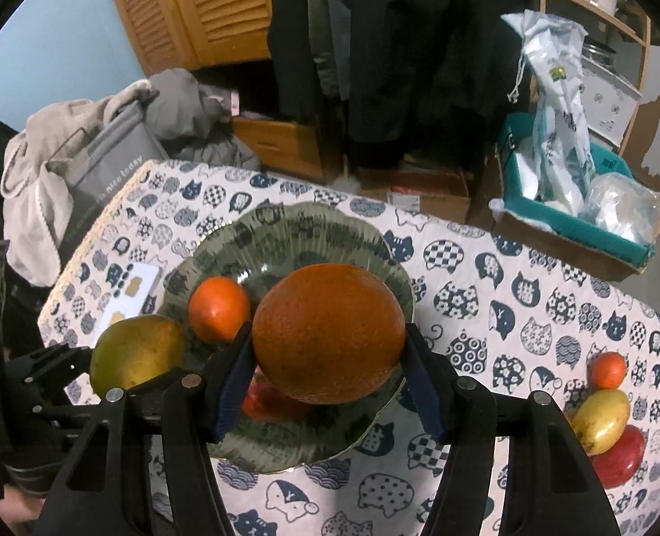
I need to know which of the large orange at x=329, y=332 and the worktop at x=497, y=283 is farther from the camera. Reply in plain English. That's the worktop.
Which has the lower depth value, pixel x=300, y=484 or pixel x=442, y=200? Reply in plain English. Pixel x=300, y=484, it seems.
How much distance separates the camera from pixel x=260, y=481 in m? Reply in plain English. 0.184 m.
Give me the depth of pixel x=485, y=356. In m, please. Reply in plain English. 0.196 m or so.
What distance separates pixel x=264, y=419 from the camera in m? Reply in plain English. The depth is 0.188 m.
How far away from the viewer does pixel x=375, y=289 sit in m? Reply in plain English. Close to 0.099 m.
